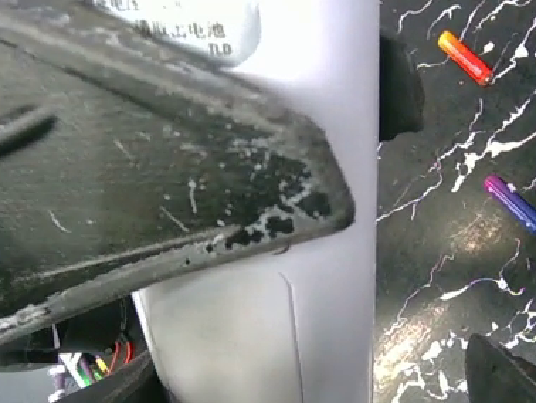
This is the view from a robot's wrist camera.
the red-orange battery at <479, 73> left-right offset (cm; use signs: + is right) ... +8.8
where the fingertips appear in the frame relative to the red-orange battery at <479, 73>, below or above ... below
